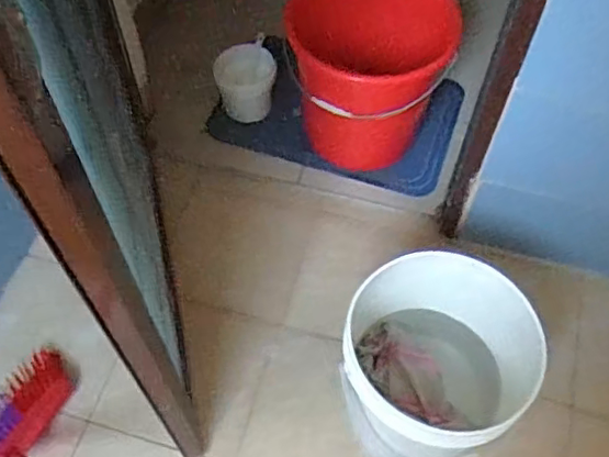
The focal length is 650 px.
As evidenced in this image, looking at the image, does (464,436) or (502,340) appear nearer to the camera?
(464,436)

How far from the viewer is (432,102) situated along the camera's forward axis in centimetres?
153.7

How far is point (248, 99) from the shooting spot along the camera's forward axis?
1.572 metres

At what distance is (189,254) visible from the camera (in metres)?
1.489

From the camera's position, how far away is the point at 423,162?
60.14 inches

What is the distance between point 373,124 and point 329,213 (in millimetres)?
243

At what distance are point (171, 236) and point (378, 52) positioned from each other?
62.3 cm

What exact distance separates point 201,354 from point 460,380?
525 millimetres

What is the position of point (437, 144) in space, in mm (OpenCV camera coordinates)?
(313, -198, 1534)

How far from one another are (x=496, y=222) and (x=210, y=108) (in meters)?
0.728

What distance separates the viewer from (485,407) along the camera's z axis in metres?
1.190

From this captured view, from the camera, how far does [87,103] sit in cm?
74.0

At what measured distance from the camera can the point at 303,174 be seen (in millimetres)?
1558

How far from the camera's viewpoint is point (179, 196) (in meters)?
1.541

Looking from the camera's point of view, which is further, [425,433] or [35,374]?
[35,374]

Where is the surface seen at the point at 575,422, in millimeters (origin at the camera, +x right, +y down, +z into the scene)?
(514, 367, 1236)

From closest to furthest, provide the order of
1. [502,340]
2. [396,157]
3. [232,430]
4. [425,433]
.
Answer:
[425,433]
[502,340]
[232,430]
[396,157]

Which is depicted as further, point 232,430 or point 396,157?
point 396,157

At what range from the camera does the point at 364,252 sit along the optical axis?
1.452m

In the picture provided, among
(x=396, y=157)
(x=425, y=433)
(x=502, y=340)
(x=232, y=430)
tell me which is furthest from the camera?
(x=396, y=157)

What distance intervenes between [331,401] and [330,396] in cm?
1.3

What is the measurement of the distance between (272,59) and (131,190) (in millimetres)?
733

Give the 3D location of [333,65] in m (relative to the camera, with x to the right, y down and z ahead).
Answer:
(0.058, -0.335, 1.333)
